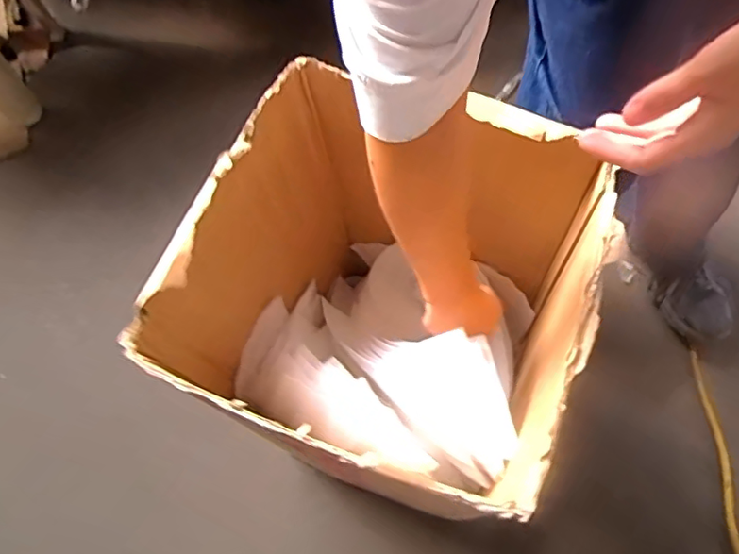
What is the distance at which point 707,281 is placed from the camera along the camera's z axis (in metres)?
0.880

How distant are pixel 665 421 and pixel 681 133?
74.6 cm

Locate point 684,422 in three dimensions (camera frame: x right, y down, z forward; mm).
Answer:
(512, 236, 891)

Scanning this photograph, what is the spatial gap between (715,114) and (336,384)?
0.379m

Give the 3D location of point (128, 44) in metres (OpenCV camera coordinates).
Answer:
(-0.586, -0.567, 1.411)

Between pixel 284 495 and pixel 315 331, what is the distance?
44.3 cm

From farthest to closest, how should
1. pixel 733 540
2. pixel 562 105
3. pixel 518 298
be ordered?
pixel 733 540, pixel 518 298, pixel 562 105

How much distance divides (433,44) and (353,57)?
4.6 centimetres

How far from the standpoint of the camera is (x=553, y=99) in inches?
20.57

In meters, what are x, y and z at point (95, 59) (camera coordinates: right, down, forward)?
(-0.644, -0.512, 1.368)

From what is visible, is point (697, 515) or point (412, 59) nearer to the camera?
point (412, 59)

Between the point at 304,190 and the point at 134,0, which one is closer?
the point at 304,190

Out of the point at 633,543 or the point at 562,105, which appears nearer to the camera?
the point at 562,105

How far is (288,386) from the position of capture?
1.725 feet

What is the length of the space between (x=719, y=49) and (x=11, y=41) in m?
1.474

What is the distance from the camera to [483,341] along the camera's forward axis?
0.497m

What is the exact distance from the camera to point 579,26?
458mm

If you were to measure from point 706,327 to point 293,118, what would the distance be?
2.354 feet

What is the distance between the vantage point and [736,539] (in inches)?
30.07

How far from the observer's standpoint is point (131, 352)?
15.62 inches

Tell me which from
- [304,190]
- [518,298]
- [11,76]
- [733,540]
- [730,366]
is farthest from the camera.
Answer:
[11,76]

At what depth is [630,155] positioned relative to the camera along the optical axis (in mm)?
325

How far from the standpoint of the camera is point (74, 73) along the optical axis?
1.326 meters
